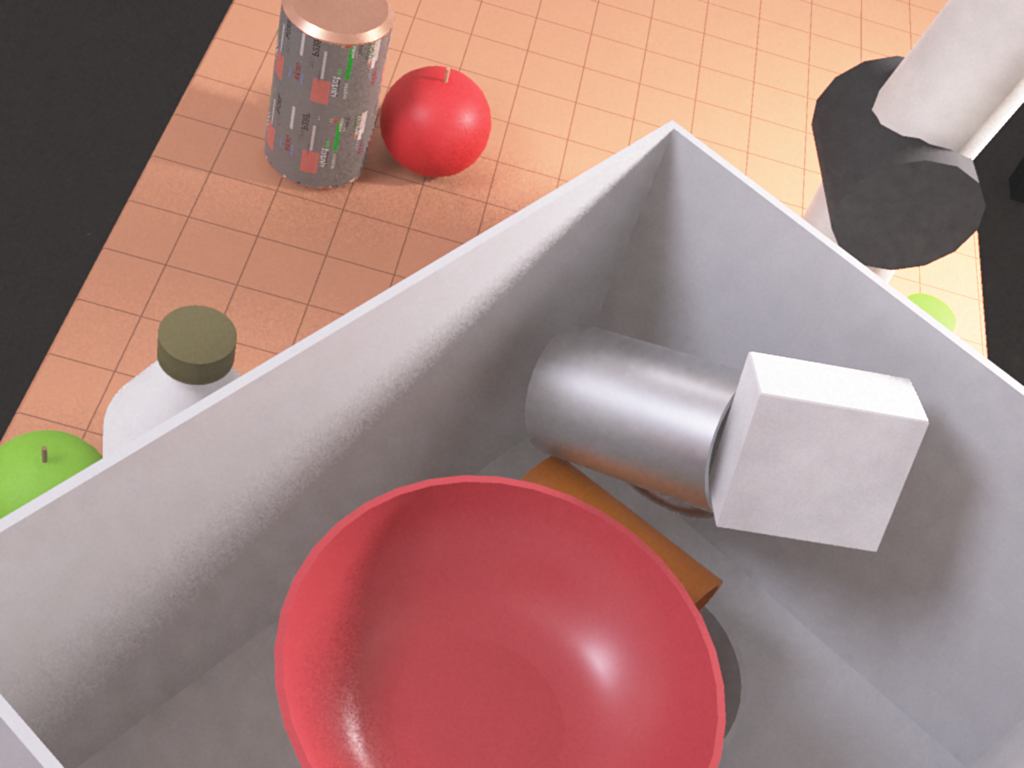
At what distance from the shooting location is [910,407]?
1.942ft

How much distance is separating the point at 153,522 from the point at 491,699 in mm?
146

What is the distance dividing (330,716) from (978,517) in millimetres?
315

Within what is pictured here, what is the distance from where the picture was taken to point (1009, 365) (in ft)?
7.43

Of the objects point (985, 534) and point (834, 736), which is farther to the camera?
point (834, 736)

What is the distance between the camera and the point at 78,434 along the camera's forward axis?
0.75 metres

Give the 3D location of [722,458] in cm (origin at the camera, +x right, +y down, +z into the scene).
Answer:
(9.2, 3.3, 62.2)

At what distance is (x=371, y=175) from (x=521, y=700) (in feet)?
1.51

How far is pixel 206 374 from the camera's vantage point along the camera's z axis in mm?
549

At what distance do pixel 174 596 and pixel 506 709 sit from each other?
0.15 meters

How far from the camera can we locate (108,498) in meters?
0.49

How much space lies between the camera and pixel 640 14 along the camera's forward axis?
110.7 cm

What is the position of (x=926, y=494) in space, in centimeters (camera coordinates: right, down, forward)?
(19.4, 5.2, 66.7)

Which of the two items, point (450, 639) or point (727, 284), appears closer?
point (450, 639)

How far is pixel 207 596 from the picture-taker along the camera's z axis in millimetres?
617

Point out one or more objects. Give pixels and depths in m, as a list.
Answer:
- mug (632, 413): 0.635 m

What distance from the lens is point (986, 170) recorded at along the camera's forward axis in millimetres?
2583

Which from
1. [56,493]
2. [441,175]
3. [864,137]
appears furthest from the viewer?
[441,175]
